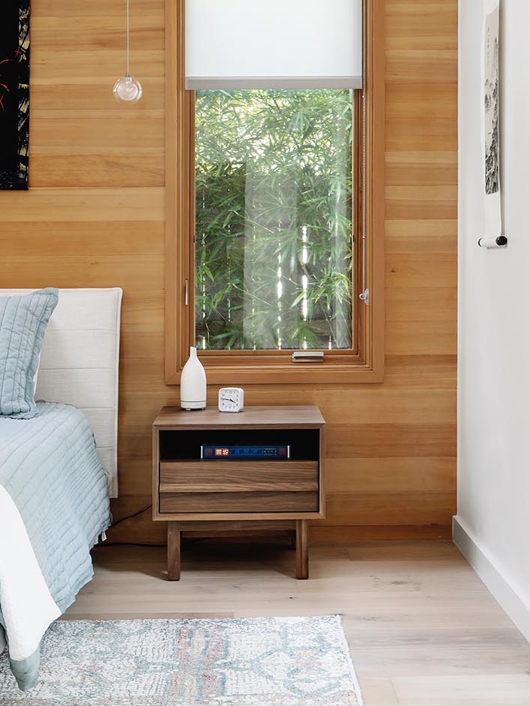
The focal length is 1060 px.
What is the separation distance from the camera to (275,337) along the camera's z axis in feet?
13.0

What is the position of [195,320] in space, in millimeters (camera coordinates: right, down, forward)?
(-257, -122, 3912)

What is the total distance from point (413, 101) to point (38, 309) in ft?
5.04

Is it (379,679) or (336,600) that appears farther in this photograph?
(336,600)

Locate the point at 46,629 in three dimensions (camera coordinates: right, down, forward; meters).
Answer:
(-0.53, 0.67, 2.65)

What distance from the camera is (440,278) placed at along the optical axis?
3.88 metres

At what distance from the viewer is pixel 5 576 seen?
2.28m

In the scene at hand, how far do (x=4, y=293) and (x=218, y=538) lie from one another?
1154 millimetres

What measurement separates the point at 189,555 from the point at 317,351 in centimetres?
86

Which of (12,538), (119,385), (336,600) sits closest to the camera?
(12,538)

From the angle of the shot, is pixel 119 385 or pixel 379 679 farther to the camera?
pixel 119 385

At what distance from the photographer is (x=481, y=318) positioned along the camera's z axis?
3506mm

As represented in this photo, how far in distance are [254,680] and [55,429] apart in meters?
0.99

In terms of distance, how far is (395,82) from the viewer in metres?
3.81

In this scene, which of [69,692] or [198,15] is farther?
[198,15]

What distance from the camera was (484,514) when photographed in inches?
137

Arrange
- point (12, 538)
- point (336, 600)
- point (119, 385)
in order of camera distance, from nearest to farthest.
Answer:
point (12, 538), point (336, 600), point (119, 385)

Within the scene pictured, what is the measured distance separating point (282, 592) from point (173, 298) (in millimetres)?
1124

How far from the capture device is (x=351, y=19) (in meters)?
3.82

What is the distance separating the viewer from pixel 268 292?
155 inches

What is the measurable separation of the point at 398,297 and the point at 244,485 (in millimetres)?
937

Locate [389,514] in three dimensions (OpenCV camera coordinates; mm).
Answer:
(453, 585, 3936)

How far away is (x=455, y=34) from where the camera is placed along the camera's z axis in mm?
3808
